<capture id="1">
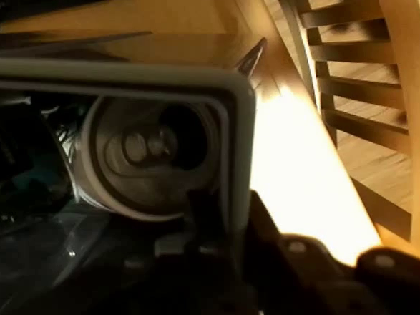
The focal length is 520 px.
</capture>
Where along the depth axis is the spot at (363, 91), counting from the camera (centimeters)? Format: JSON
{"answer_cm": 61.3}

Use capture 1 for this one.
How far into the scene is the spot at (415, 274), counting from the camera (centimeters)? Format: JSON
{"answer_cm": 12.3}

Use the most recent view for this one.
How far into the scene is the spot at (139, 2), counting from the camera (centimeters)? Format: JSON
{"answer_cm": 54.6}

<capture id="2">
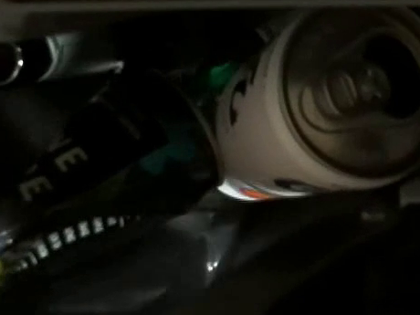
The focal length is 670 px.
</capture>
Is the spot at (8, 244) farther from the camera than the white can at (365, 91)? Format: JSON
{"answer": true}

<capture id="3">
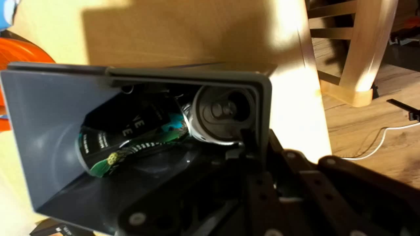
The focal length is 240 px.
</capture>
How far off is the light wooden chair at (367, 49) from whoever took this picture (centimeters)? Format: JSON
{"answer_cm": 39.3}

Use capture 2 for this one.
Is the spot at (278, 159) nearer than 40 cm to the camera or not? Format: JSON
{"answer": true}

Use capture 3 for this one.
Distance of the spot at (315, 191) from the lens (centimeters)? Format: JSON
{"answer_cm": 9.2}

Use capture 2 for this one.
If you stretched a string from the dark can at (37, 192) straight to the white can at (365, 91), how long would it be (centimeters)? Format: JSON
{"answer_cm": 11.4}

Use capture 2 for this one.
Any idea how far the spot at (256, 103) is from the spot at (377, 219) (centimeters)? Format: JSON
{"answer_cm": 9.2}

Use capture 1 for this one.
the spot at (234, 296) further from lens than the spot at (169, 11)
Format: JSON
{"answer": false}

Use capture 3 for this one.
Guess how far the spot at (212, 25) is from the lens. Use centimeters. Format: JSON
{"answer_cm": 49.4}

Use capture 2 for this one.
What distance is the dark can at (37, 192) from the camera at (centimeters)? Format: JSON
{"answer_cm": 23.9}

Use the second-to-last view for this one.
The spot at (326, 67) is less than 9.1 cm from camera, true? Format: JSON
{"answer": false}

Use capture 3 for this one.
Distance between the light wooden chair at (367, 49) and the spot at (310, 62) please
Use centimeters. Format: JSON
{"answer_cm": 11.8}

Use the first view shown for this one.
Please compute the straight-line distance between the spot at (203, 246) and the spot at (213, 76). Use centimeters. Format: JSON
{"answer_cm": 4.4}

